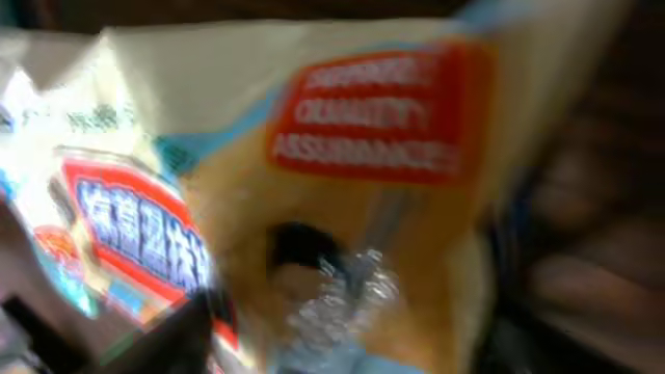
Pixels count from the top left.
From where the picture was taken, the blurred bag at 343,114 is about 0.061 m away.
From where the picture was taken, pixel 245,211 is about 0.068 m away.
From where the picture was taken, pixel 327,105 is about 0.062 m away.
